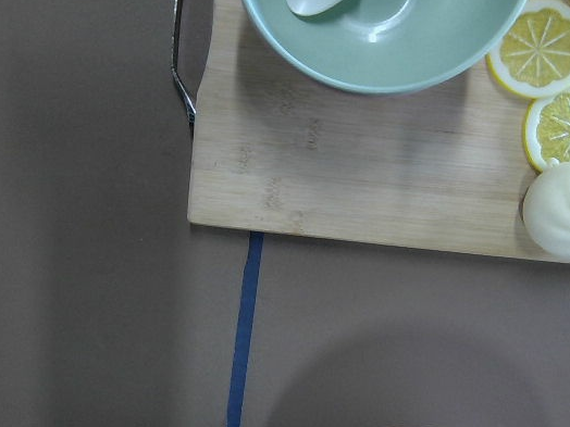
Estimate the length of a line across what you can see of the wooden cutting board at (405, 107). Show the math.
Actual size ≈ 19.6 cm
Opposite edges: (200, 86), (522, 120)
Size in pixels = √((522 − 200)² + (120 − 86)²) = 324 px
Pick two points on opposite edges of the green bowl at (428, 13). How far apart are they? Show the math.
Actual size ≈ 11.7 cm
Opposite edges: (253, 22), (512, 22)
Size in pixels = 512 − 253 = 259 px
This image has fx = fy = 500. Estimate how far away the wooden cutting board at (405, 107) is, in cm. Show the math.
Depth = focal length × actual size ÷ size in pixels = 500 × 19.6 ÷ 324 = 30.2 cm
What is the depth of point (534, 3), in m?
0.297
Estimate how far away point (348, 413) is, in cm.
33.8
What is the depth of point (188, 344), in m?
0.331
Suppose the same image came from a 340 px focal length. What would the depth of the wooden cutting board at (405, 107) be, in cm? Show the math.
Depth = focal length × actual size ÷ size in pixels = 340 × 19.6 ÷ 324 = 20.6 cm
